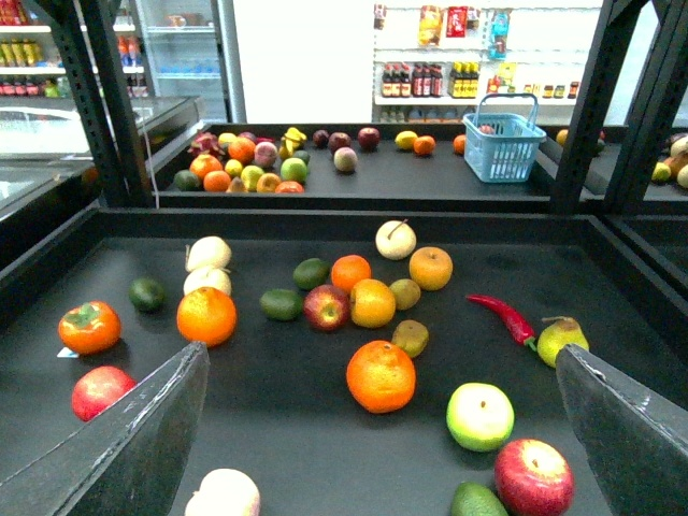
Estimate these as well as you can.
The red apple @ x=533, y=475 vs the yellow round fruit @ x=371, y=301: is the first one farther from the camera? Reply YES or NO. NO.
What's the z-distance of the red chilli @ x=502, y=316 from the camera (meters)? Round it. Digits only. 0.79
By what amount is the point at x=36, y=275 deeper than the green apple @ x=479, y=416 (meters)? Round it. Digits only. 0.29
